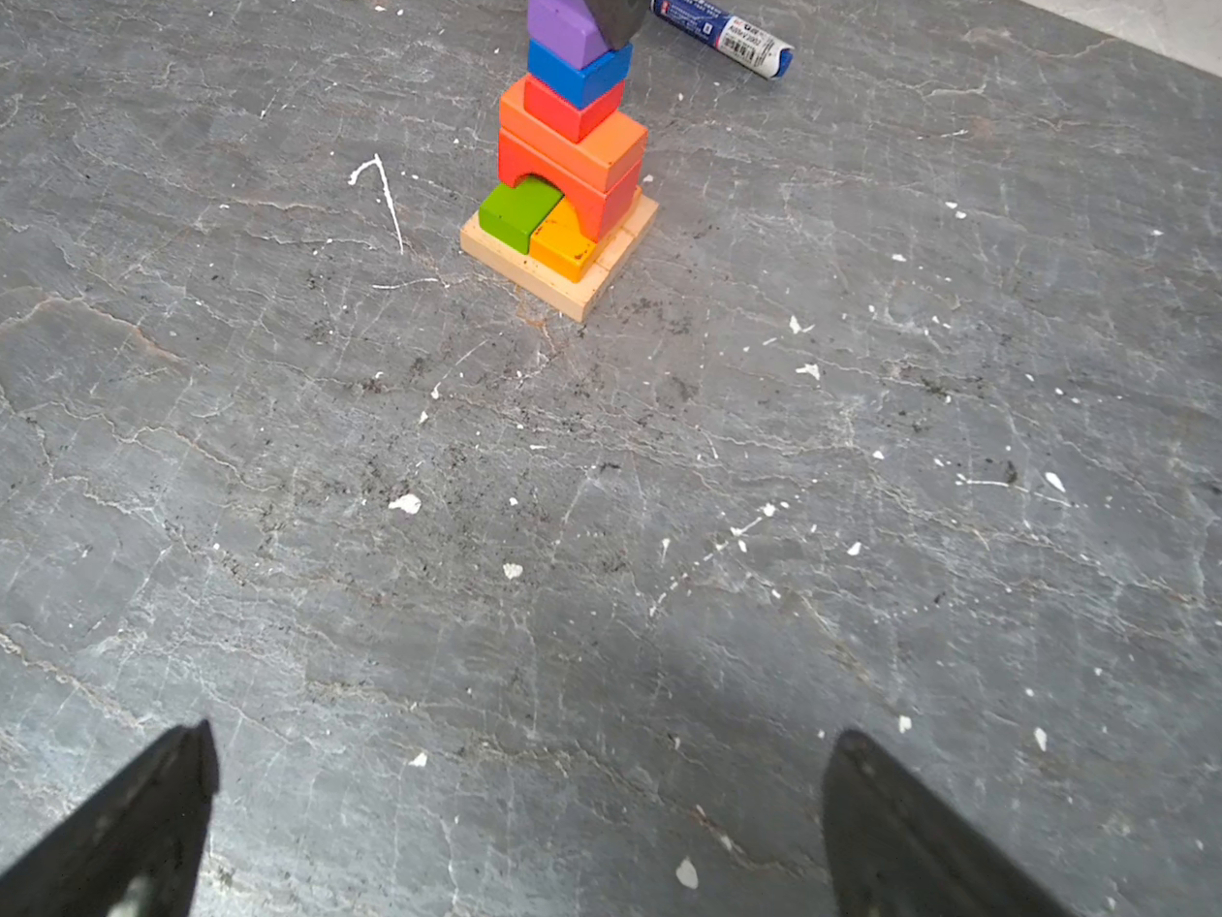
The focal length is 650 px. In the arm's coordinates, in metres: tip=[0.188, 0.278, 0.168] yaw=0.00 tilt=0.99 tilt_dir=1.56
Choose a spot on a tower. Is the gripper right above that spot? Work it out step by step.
Tower: at (569, 154)
Spot straight below the gripper: (501, 773)
Gap right in the image ≈ 0.028 m
Gap up in the image ≈ 0.217 m
Image right, in the arm's axes = (cos(yaw), sin(yaw)) = (cos(0.00), sin(0.00)) = (1.000, 0.000)
Image up, in the arm's axes = (-sin(yaw), cos(yaw)) = (0.000, 1.000)
Move = gap right × image right + gap up × image up = 0.028 × (1.000, 0.000) + 0.217 × (0.000, 1.000) = (0.028, 0.217) m
Target = tip + move = (0.188, 0.278) + (0.028, 0.217) = (0.216, 0.495) m
Distance to move = √(0.028² + 0.217²) = 0.219 m
Lined up (within 0.02 m)? 0.219 ≥ 0.02, so no
